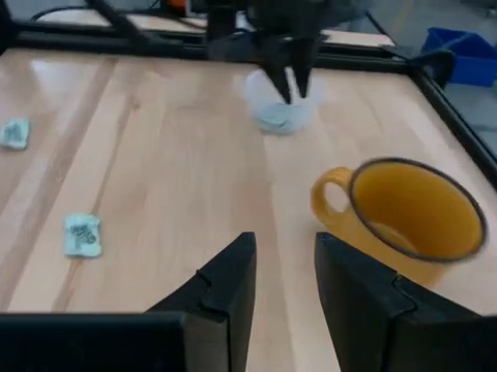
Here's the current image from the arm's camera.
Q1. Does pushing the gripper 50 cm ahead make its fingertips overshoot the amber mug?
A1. yes

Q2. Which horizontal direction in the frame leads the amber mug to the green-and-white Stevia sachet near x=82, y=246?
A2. left

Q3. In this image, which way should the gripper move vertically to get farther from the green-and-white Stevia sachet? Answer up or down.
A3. up

